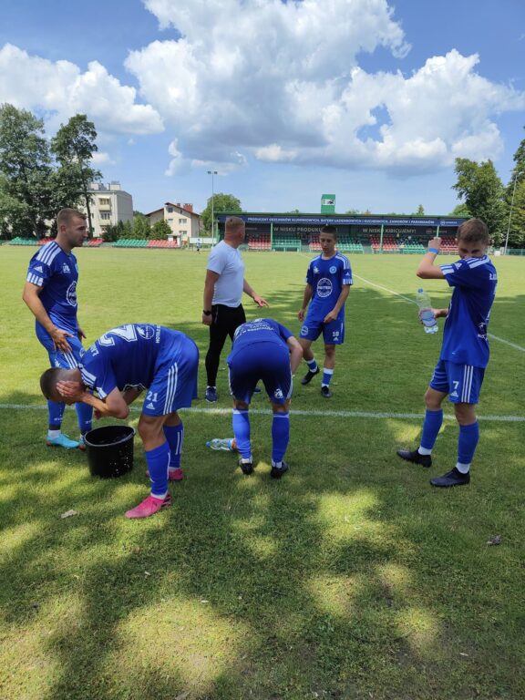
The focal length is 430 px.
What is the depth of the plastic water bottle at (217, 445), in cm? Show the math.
Edges: (205, 445), (232, 445)
Physical span ≈ 26.4 cm
Span in pixels = 232 - 205 = 27 px
Depth = focal length * physical span / span in pixels = 430 * 26.4 / 27 = 420.4 cm
